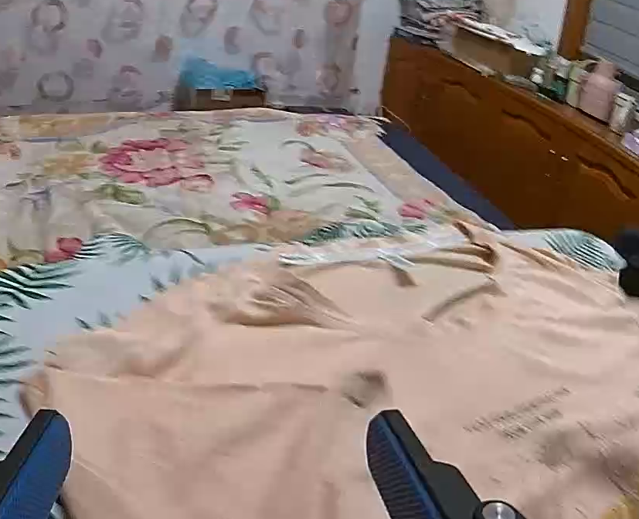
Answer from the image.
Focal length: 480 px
1. What distance is the peach T-shirt at (x=307, y=395) from the camera at?
233 millimetres
2. nearer the camera? the surface at (x=70, y=378) or the wooden dresser at (x=539, y=149)
the surface at (x=70, y=378)
3. Which one's further back, the surface at (x=198, y=137) or the surface at (x=115, y=103)?
the surface at (x=115, y=103)
4. Looking at this photo, what's the depth of the surface at (x=368, y=262)?
347 millimetres
5. what depth is the surface at (x=297, y=52) at
1948 millimetres
6. I want to know how far the surface at (x=49, y=31) is from the camera.
1465 millimetres
7. Is the surface at (x=270, y=171) nearer than 2100 millimetres to the camera or not?
yes
8. How much is the distance from the wooden dresser at (x=539, y=149) to the peach T-shirt at (x=307, y=395)?
1561 millimetres
